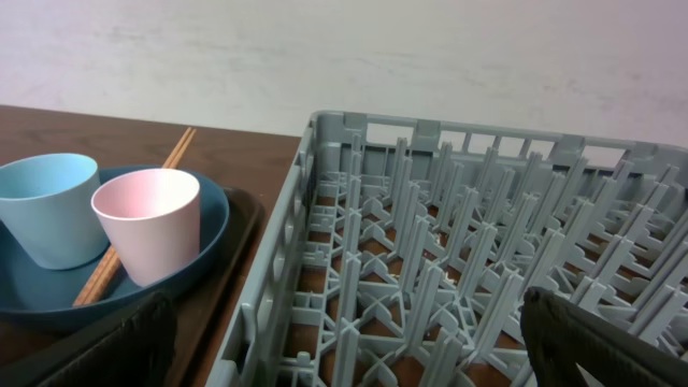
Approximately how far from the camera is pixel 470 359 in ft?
0.845

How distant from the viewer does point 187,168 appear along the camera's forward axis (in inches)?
19.41

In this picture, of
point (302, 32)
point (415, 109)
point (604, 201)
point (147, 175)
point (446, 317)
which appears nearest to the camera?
point (446, 317)

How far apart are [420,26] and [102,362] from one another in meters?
0.558

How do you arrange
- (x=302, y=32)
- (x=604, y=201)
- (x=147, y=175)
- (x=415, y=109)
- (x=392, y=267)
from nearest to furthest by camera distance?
1. (x=147, y=175)
2. (x=392, y=267)
3. (x=604, y=201)
4. (x=302, y=32)
5. (x=415, y=109)

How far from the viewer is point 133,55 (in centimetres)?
57.4

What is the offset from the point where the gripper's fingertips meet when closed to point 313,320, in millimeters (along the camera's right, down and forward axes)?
(-22, 69, 185)

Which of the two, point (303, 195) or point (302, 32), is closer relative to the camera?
point (303, 195)

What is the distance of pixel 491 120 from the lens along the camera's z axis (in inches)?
22.93

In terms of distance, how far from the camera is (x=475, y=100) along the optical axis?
567 mm

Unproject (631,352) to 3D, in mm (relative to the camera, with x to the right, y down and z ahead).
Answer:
(52, 29, 62)

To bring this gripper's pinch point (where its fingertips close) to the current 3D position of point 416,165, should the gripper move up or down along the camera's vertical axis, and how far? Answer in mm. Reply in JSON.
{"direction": "up", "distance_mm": 70}

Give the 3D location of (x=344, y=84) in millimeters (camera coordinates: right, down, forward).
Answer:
(6, -176, 571)

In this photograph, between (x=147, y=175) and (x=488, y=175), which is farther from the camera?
(x=488, y=175)

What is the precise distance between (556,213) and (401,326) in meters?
0.286

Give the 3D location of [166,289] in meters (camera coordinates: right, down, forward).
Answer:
(-0.134, 0.075, 0.266)

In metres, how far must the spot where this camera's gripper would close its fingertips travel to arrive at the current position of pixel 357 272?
0.163

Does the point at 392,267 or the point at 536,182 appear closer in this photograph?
the point at 392,267

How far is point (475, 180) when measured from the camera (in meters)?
0.465

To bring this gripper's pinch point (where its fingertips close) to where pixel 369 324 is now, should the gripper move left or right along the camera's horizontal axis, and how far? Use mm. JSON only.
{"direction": "right", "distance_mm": 23}

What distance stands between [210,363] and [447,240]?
0.261m

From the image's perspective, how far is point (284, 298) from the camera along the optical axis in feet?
0.833

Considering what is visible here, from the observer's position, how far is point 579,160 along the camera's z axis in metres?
0.441

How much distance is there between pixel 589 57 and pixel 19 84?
0.953m

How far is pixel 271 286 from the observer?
0.719 ft

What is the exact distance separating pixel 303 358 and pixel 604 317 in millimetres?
263

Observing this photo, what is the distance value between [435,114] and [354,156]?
0.208 metres
